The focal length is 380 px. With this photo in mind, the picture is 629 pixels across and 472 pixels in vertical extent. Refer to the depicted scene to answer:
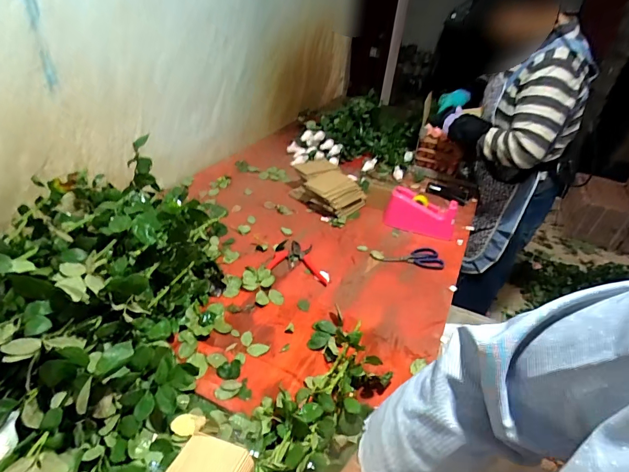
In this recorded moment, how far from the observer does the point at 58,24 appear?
0.79m

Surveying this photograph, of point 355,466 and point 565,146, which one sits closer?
point 355,466

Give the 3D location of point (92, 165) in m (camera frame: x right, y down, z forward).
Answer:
(-0.573, -0.183, 0.984)

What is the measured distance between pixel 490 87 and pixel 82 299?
142.5 centimetres

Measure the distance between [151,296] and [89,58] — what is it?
58.9cm

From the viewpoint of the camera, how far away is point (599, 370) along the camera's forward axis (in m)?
0.24

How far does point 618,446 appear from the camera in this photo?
20.9 centimetres

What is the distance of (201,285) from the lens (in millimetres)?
812

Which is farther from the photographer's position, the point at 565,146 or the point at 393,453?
the point at 565,146

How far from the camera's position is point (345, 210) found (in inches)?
46.92

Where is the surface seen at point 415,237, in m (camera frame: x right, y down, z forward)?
(0.301, 0.004, 1.139)

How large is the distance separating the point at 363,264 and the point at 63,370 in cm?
69.0

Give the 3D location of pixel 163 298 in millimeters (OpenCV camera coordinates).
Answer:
(-285, 118, 721)

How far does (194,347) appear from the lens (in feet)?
2.37

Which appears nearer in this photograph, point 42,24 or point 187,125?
point 42,24

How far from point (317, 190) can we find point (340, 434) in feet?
2.42

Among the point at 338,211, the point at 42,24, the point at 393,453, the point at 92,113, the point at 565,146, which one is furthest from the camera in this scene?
the point at 565,146

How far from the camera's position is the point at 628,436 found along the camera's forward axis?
0.21m

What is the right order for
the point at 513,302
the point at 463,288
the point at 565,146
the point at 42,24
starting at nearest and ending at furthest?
the point at 42,24
the point at 565,146
the point at 463,288
the point at 513,302

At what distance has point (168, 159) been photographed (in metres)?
1.30

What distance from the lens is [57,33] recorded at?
0.80 metres

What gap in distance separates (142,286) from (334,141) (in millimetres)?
1111

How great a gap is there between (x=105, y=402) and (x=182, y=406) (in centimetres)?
12.0
